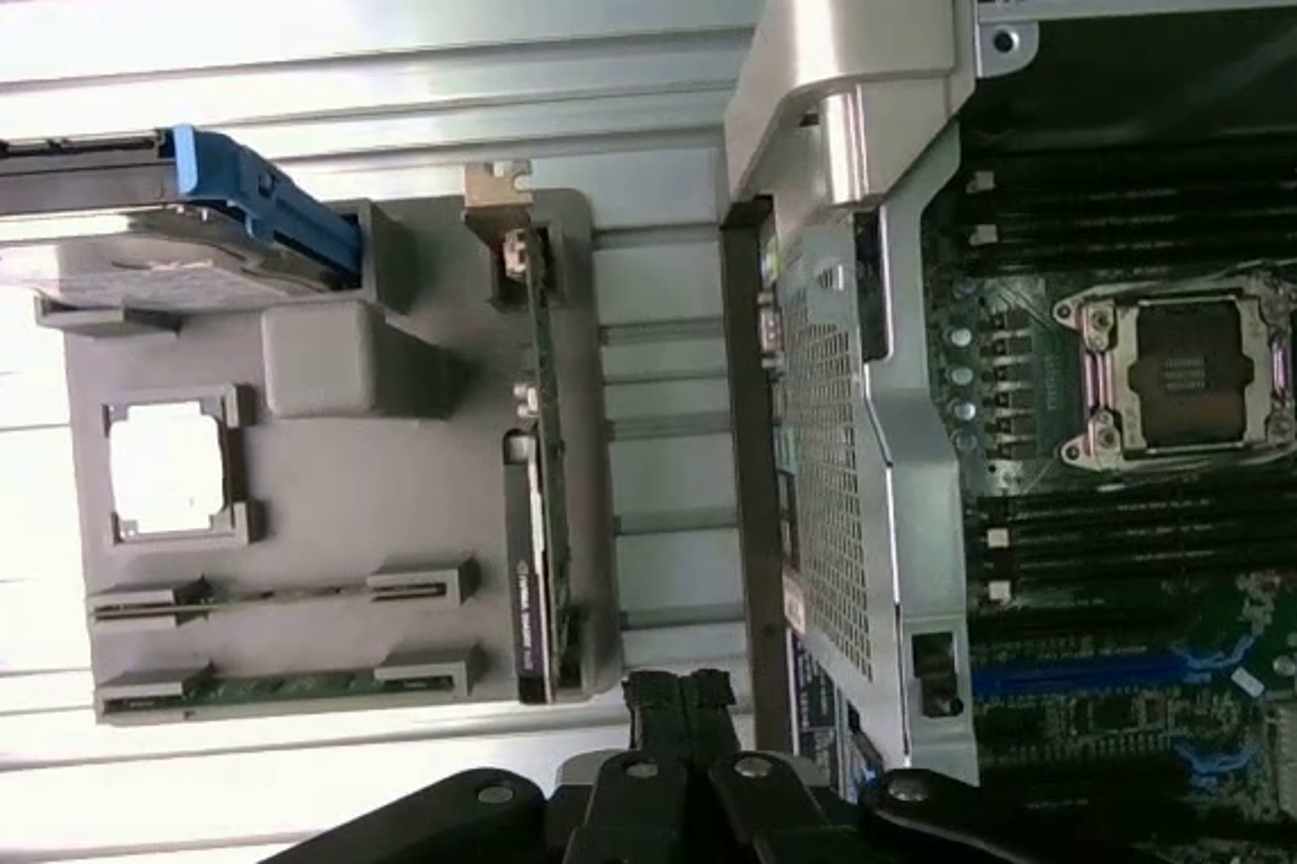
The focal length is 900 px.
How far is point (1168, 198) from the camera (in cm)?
35.1
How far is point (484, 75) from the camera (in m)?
0.369
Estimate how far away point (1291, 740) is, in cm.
35.4
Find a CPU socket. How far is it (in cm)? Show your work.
Location: (1187, 361)
Endpoints: (1082, 381), (1290, 367)
Apparent size = √((1290 - 1082)² + (381 - 367)²) = 208 px
Actual size ≈ 8.4 cm
Distance from the camera = focal length × actual size / apparent size = 900 × 8.4 / 208 = 36.3 cm
